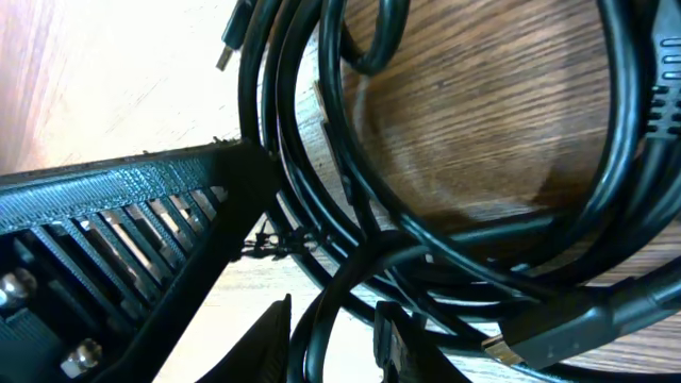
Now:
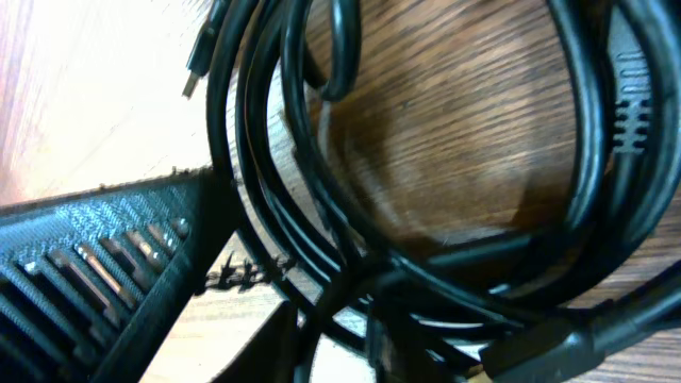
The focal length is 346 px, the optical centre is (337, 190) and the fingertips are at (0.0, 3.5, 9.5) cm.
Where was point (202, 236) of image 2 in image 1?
[239, 205]
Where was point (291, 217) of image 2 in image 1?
[313, 192]
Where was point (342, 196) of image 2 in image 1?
[371, 171]
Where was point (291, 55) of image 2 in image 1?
[330, 25]
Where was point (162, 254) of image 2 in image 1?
[203, 219]
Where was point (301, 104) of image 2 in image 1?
[336, 75]
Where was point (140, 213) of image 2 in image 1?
[185, 179]
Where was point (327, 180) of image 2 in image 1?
[357, 154]
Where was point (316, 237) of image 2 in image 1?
[337, 213]
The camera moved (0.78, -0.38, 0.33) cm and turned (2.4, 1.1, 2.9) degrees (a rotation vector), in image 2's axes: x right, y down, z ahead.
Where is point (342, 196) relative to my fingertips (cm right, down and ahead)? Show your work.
In image 1: (371, 171)
Lens distortion: small
Without the rotation = (371, 171) rotated by (-2.4, -1.1, -2.9) degrees = (364, 184)
Shift in x = 364 - 342 = 22 px
Pixels from centre = 364 - 337 = 27 px
Depth = (focal length × move right - pixels from centre × move ahead) / shift = (346 × 0.78 - 27 × 0.33) / 22 = (269.88 - 8.91) / 22 = 260.97 / 22 = 11.9 cm
Right of the camera = (x - centre x) × depth / focal length = (342 - 337) × 11.9 / 346 = 0.2 cm
Down from the camera = (y - centre y) × depth / focal length = (196 - 190) × 11.9 / 346 = 0.2 cm
From the fingertips = (right, down, depth) - fingertips = (0.2, 0.2, 11.9) - (0.0, 3.5, 9.5) = (0.2, -3.3, 2.4) cm
If I closed now, would that point be between the fingertips? no
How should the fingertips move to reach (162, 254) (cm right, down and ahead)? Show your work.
In image 1: (203, 219)
Lens distortion: small
Without the rotation = (203, 219) rotated by (-2.4, -1.1, -2.9) degrees = (197, 241)
Shift in x = 197 - 162 = 35 px
Pixels from centre = 197 - 337 = -140 px
Depth = (focal length × move right - pixels from centre × move ahead) / shift = (346 × 0.78 - (-140) × 0.33) / 35 = (269.88 - (-46.2)) / 35 = 316.08 / 35 = 9.0 cm
Right of the camera = (x - centre x) × depth / focal length = (162 - 337) × 9.0 / 346 = -4.6 cm
Down from the camera = (y - centre y) × depth / focal length = (254 - 190) × 9.0 / 346 = 1.7 cm
From the fingertips = (right, down, depth) - fingertips = (-4.6, 1.7, 9.0) - (0.0, 3.5, 9.5) = (-4.6, -1.8, -0.5) cm
If I closed now, would that point be between the fingertips? maybe
